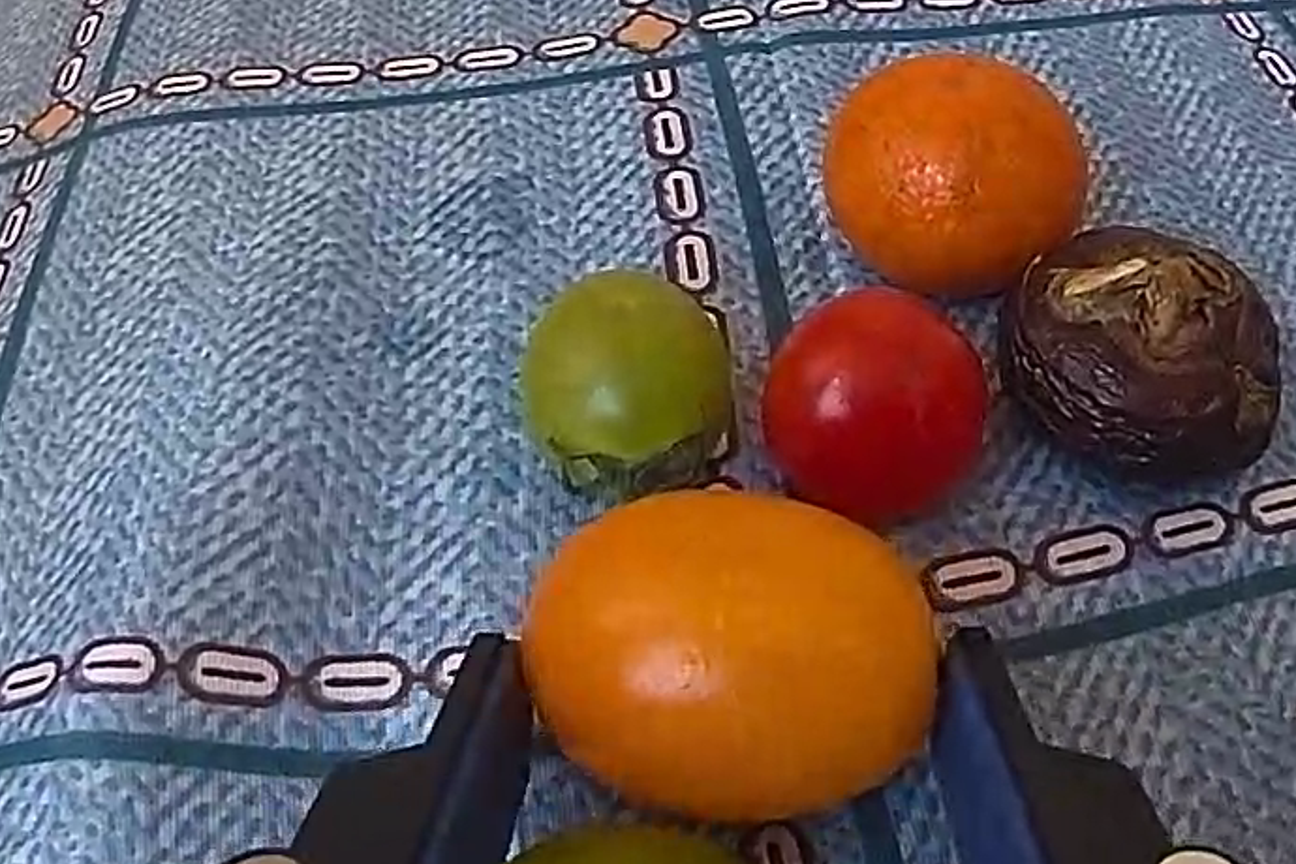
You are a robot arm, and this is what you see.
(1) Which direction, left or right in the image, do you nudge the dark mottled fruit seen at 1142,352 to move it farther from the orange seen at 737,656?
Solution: right
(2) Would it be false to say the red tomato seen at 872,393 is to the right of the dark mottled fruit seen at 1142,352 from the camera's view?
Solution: yes
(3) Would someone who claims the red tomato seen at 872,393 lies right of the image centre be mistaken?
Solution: no
